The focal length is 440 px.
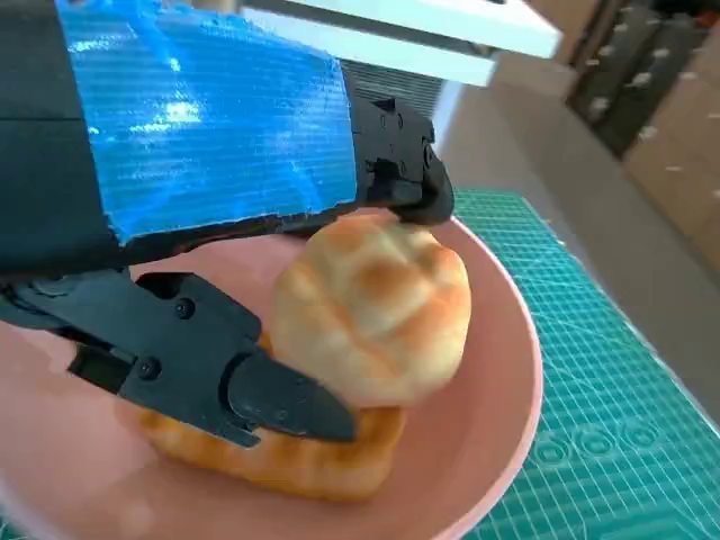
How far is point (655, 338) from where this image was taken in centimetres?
145.2

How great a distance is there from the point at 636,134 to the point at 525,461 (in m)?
2.666

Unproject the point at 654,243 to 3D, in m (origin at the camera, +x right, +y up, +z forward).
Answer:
(1.268, 0.125, 1.875)

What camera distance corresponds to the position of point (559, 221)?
1869 mm

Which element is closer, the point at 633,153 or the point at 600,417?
the point at 600,417

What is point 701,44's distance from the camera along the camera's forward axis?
79.97 inches

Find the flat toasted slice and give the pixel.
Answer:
(282, 468)

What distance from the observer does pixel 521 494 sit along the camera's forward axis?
0.223m

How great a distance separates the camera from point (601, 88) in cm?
268.8

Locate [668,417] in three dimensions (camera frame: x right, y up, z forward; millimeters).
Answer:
(199, -93, 280)

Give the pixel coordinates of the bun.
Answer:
(378, 309)

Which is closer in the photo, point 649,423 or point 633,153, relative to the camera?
point 649,423

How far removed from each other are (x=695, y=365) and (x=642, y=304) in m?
0.258

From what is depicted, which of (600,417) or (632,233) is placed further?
(632,233)

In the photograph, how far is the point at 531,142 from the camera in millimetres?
2424

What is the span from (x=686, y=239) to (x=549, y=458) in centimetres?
216.2

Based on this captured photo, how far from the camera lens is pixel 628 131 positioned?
2.401 m

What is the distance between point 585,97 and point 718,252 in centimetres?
150.6

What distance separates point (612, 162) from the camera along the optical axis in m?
2.454
